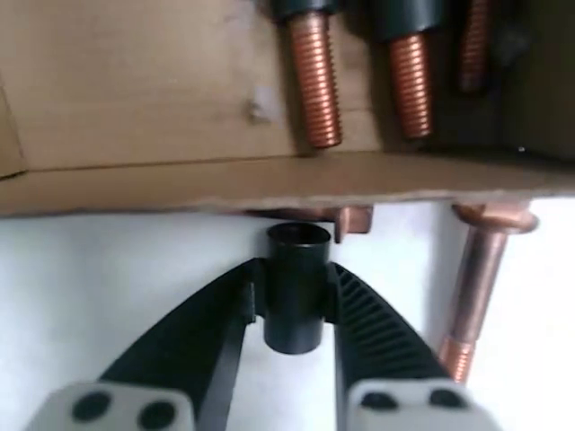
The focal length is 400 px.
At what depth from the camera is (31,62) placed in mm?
110

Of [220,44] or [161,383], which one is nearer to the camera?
[161,383]

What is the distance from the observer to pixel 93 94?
0.111 m

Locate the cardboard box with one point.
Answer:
[136, 189]

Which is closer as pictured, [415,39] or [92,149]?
[415,39]

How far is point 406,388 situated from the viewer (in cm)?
7.9

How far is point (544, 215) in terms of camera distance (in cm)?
10.9

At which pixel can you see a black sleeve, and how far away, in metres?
(296, 310), 0.114 metres

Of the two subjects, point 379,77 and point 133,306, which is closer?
point 379,77

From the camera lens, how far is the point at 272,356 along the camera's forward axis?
0.130 meters

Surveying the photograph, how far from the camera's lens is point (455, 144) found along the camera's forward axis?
105mm

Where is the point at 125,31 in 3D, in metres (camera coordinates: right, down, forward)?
(-0.044, -0.047, 0.105)

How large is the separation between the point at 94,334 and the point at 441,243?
0.373 ft

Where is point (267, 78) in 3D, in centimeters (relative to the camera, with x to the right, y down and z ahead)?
(-0.7, -3.6, 10.6)

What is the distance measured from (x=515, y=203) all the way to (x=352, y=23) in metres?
0.058

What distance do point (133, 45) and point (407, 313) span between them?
0.350 feet

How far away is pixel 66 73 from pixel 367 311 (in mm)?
103

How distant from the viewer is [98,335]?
134mm

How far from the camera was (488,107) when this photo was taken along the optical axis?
101mm
